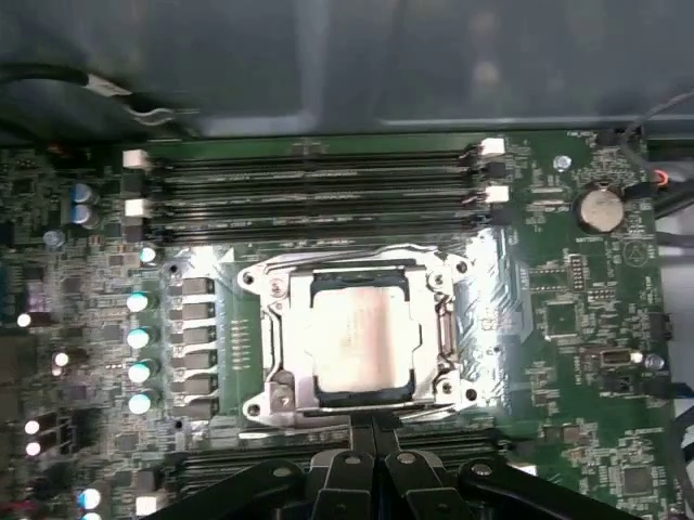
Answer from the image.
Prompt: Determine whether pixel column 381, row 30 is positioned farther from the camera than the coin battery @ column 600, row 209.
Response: no

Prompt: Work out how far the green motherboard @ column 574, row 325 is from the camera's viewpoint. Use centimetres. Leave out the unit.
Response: 19.5

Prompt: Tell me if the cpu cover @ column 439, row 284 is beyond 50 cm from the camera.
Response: no

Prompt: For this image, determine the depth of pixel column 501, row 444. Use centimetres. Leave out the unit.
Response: 17.8

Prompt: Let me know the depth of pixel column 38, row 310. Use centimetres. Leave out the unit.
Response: 18.0

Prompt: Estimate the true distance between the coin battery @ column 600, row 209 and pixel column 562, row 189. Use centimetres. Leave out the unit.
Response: 1.9

